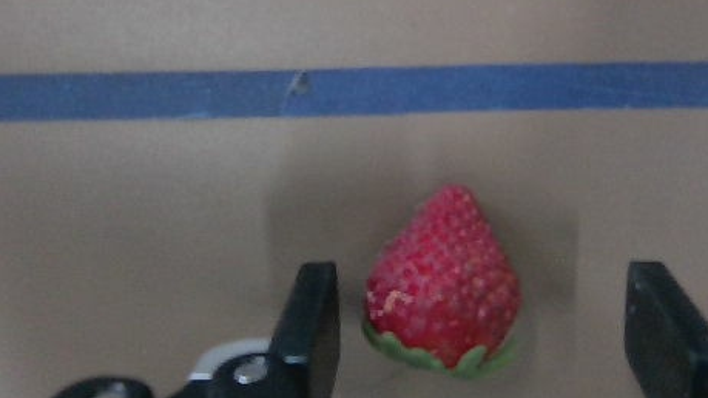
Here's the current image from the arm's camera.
To fit around the small red strawberry, the fingers should spread 2.8 cm.
The distance from the camera to the small red strawberry is 13.1 cm.
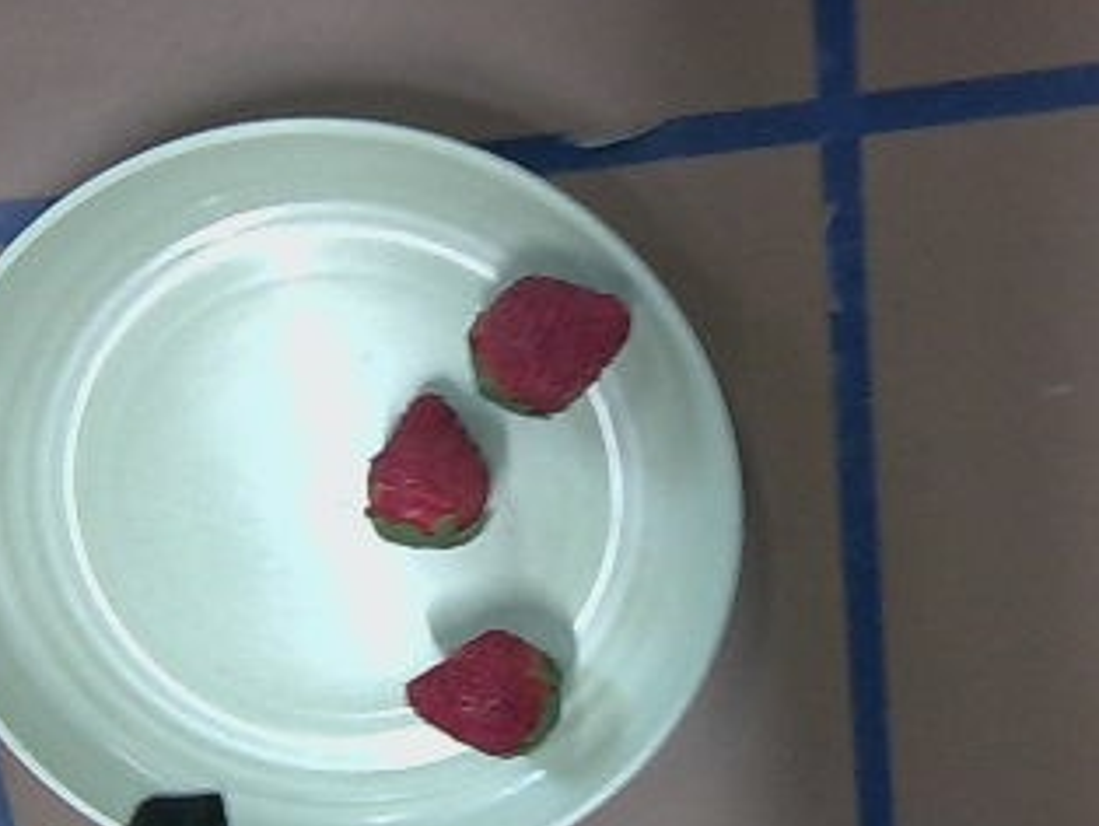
The distance from the camera to the plate is 41.3 cm.
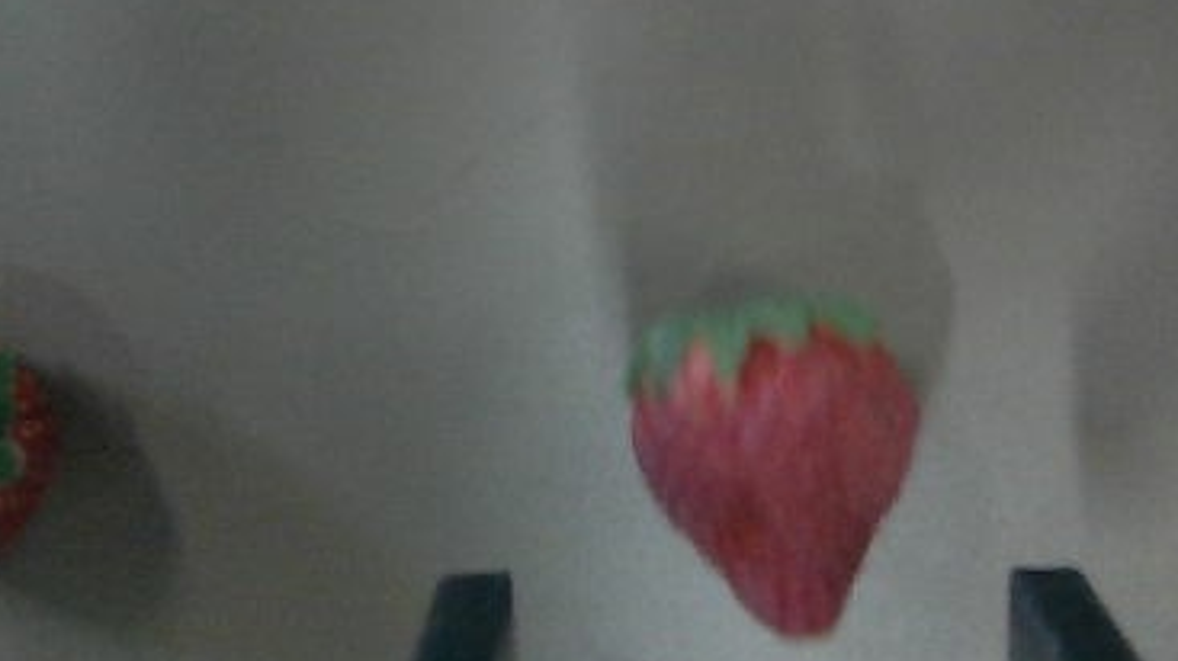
The distance from the camera to the small red strawberry at (775, 415) is 16.6 cm.
